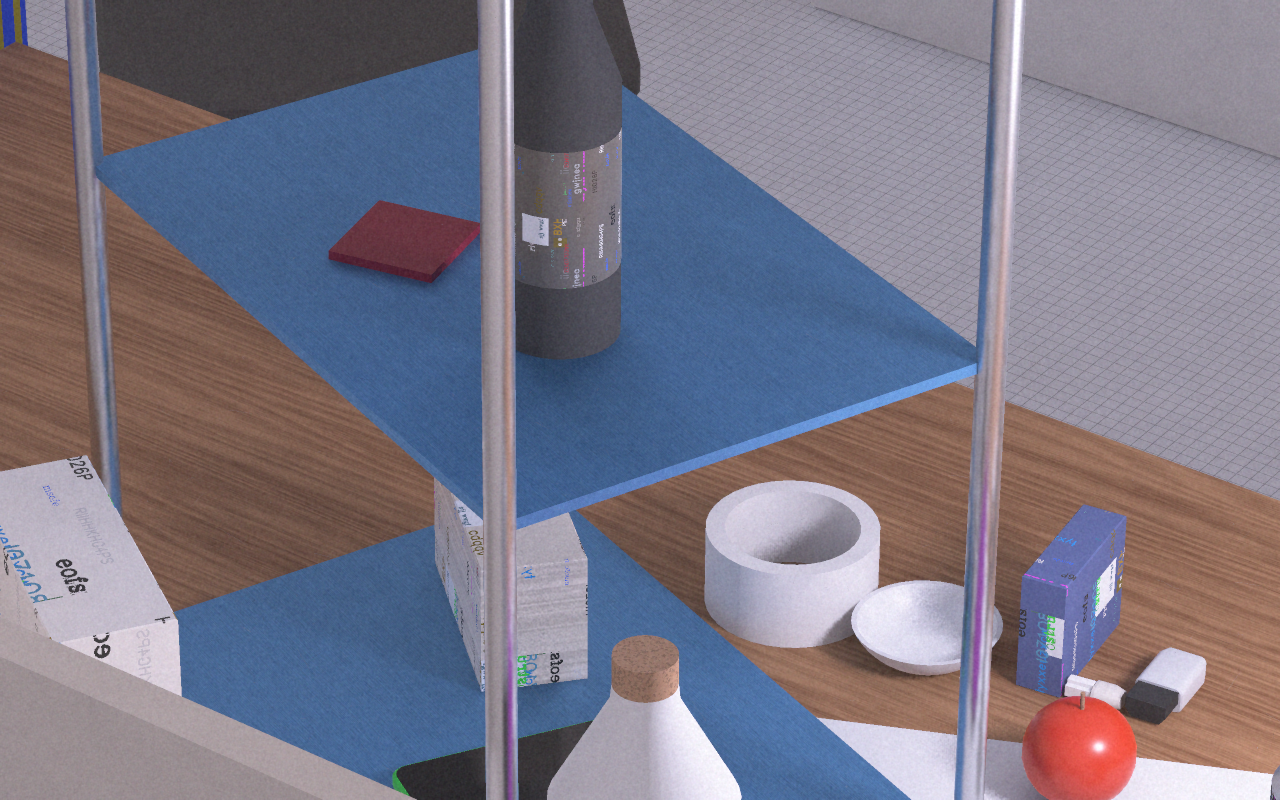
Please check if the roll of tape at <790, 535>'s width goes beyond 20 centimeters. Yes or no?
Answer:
No.
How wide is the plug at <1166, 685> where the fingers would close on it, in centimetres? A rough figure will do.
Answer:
~3 centimeters.
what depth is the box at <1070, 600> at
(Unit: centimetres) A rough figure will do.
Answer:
~274 centimeters.
